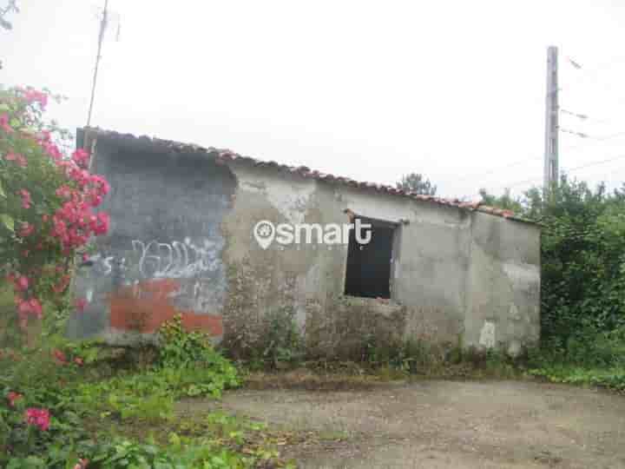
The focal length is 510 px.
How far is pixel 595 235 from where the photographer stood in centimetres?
975

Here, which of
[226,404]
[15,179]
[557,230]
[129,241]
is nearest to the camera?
[15,179]

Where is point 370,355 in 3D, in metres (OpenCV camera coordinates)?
(0.92, 1.93, 8.06)

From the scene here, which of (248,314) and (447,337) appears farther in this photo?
(447,337)

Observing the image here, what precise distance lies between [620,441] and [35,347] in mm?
5123

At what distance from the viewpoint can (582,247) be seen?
1021 centimetres

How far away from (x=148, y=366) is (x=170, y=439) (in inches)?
114

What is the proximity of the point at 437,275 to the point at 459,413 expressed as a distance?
3526mm

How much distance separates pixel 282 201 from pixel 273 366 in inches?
97.1

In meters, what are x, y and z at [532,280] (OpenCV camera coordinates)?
(4.27, 0.88, 9.82)

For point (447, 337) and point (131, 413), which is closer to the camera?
point (131, 413)

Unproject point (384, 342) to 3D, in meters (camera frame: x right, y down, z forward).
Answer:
(1.18, 1.76, 8.25)

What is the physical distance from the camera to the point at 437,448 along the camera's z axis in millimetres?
4246

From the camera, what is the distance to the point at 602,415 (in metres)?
5.85

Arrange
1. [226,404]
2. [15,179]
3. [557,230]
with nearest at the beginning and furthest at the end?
[15,179] < [226,404] < [557,230]

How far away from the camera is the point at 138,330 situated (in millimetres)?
6746

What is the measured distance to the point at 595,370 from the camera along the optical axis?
8.38 m

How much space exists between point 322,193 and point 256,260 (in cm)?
157

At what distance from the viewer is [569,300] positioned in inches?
400

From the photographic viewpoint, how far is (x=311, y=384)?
6.82 metres

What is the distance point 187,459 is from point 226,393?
2.79 meters

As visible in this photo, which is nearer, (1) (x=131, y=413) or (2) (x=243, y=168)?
(1) (x=131, y=413)

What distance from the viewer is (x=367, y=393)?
644cm
